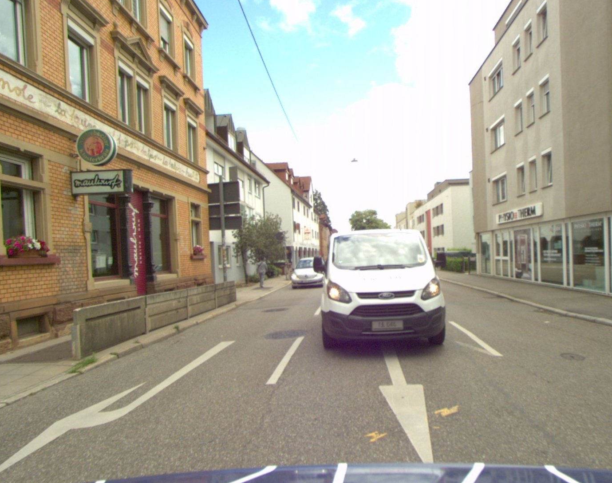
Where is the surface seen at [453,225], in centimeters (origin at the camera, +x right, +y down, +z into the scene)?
(1787, -193, 4693)

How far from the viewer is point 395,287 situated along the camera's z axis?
228 inches

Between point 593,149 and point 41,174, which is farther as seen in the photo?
point 593,149

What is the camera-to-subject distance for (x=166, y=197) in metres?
13.8

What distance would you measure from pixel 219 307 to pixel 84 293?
14.2 ft

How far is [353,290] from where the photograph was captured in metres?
5.86

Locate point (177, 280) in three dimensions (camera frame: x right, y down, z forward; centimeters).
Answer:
(-432, 137, 1432)

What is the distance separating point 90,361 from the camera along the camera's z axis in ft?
23.2

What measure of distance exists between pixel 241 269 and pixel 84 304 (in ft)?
64.2

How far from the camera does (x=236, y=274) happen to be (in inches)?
1097

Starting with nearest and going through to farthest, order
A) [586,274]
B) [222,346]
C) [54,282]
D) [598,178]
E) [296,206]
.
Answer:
[222,346] → [54,282] → [598,178] → [586,274] → [296,206]

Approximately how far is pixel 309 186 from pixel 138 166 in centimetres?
5075

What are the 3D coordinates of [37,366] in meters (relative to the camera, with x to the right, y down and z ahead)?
(-4.33, 2.06, 6.96)

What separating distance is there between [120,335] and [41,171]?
3.68m

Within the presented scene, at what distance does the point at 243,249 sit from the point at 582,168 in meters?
18.4

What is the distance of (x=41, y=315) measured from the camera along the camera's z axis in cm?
829

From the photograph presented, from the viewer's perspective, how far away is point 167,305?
9678mm

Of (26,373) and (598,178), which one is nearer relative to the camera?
(26,373)

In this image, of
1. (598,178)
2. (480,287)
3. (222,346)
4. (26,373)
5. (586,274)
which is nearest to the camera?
(26,373)

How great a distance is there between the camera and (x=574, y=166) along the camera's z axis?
12.9 metres

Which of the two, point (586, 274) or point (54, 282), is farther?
point (586, 274)

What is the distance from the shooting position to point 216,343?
8.41m

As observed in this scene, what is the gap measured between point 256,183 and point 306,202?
20.1 metres
